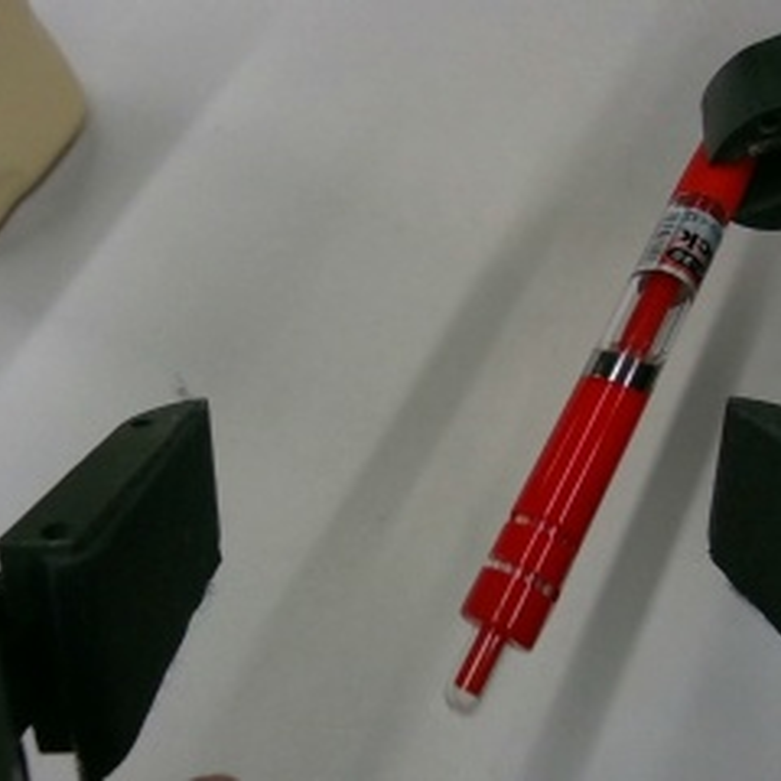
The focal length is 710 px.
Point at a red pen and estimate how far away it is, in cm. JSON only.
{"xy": [593, 440], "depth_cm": 10.8}
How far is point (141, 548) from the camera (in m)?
0.076
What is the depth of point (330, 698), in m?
0.175
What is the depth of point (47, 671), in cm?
6.6
